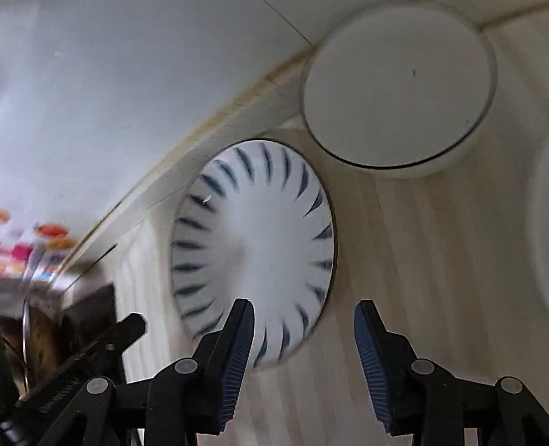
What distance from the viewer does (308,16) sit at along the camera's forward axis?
0.154m

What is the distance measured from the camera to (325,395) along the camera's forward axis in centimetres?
20.4

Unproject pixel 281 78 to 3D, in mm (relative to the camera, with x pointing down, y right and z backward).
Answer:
(-104, 3, -206)

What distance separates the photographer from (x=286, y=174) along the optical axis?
0.828 feet

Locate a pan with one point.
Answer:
(36,333)

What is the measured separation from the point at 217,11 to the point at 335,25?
0.074 meters

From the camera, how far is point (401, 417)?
57 millimetres

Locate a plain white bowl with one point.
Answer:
[399,85]

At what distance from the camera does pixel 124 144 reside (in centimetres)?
24.3

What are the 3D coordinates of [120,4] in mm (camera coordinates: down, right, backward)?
(-116, -86, -118)

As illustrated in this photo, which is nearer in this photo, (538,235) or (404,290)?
(538,235)

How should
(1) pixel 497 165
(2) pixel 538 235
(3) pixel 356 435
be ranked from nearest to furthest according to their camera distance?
(2) pixel 538 235, (1) pixel 497 165, (3) pixel 356 435

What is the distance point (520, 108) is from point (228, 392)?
0.719ft

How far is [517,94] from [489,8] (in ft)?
0.208

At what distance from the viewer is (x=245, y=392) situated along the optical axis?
0.252 m

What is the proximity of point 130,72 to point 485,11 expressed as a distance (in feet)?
0.792

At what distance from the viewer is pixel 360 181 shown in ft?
0.696

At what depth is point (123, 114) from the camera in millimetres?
205

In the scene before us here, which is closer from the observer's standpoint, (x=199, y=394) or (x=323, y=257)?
(x=199, y=394)
